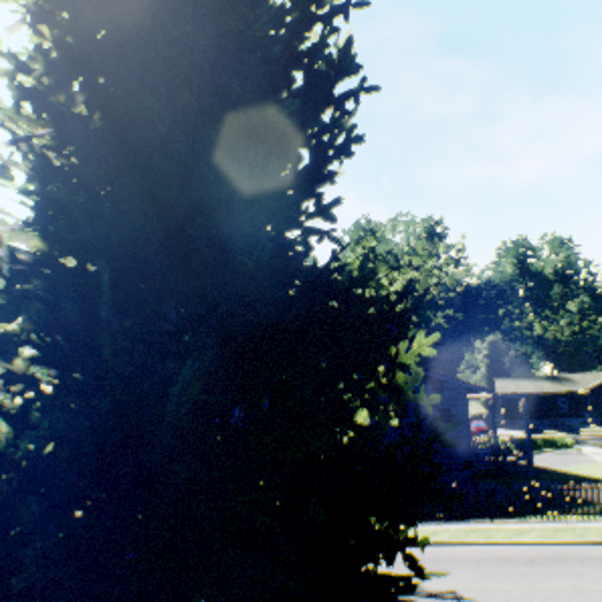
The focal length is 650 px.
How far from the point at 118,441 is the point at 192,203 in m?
2.66

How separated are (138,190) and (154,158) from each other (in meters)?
0.39

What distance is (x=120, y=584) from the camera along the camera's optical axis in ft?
21.5

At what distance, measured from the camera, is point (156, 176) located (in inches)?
274

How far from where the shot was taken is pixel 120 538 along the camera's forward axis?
6.37 metres

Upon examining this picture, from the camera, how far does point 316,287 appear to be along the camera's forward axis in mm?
8473

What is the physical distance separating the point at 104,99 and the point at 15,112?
0.95 m

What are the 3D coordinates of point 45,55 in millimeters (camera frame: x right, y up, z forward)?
(-2824, 2765, 7278)

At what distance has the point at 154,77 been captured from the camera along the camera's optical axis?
762cm

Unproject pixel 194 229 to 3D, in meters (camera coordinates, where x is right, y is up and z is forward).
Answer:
(-1.23, 0.88, 7.71)

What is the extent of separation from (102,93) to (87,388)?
335 cm

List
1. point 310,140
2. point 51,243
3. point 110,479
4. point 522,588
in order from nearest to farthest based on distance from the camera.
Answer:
point 110,479, point 51,243, point 310,140, point 522,588

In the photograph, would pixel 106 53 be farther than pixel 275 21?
No

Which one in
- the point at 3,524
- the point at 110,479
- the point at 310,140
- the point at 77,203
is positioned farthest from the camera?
the point at 310,140

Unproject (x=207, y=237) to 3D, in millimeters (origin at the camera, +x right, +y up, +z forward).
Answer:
(-1033, 746, 7351)

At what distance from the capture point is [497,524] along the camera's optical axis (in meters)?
21.7

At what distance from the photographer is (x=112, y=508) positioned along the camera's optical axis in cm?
641

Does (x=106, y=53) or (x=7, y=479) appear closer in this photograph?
(x=7, y=479)

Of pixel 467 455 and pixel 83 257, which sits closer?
pixel 83 257

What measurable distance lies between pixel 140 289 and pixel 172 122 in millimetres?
2320

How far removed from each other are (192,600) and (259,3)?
22.5 ft

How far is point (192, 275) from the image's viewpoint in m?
7.91

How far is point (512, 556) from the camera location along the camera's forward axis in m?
17.7
